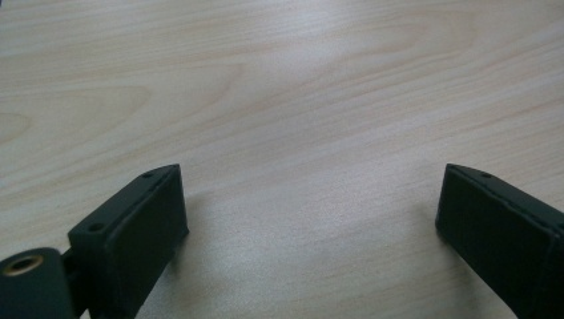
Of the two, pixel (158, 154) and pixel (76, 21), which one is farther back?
pixel (76, 21)

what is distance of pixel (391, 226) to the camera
10.2 centimeters

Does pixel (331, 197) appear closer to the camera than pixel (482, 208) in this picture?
no

